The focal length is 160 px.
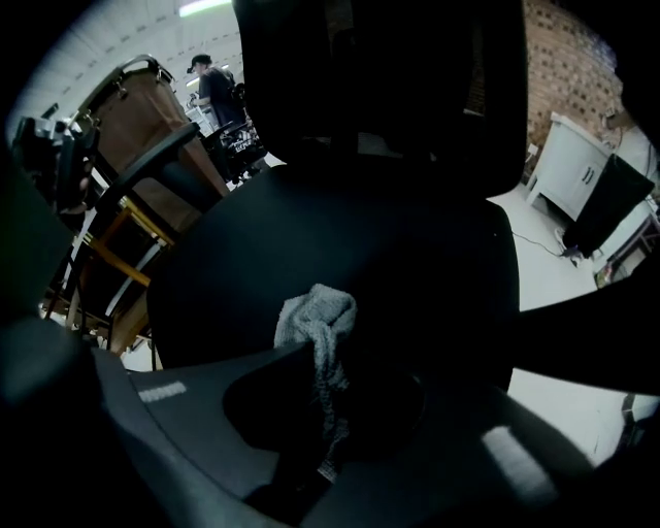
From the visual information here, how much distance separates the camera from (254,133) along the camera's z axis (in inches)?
33.24

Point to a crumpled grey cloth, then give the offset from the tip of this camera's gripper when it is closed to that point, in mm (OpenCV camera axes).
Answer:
(319,330), offset (-2, -9, -6)

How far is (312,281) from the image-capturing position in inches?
5.21

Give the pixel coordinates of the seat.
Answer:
(340, 226)

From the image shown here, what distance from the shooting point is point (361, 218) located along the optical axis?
161mm

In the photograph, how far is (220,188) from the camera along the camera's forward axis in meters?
0.532

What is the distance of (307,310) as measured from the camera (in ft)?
0.358

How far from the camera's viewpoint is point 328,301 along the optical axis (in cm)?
11.3

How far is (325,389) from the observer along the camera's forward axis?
3.63 inches

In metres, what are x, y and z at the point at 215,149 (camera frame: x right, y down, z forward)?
(-0.732, -0.727, 0.704)

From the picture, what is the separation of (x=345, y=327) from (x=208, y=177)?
69.4 centimetres

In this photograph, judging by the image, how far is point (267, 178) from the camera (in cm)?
26.3

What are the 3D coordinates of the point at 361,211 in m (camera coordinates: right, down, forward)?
(0.033, -0.059, 0.166)
